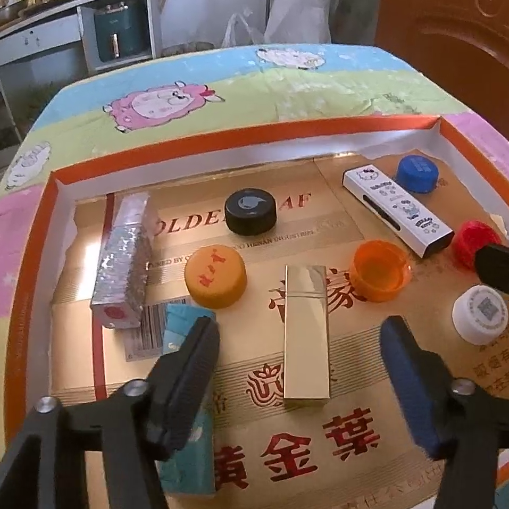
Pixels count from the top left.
Turning the image 90 degrees clockwise, in which half would the white cap near (480, 313) land, bottom or top?
=> bottom
If the blue cap near (415, 172) and the black cap near (250, 210) swapped places, which one would move rightward in the picture, the black cap near (250, 210) or the blue cap near (415, 172)?
=> the black cap
If a person looks straight into the lens, is the black cap near (250, 210) on their right side relative to the blue cap near (415, 172)?
=> yes
Want the white cap near (480, 313) closer to the image centre? Push it from which side, right or left?
=> right
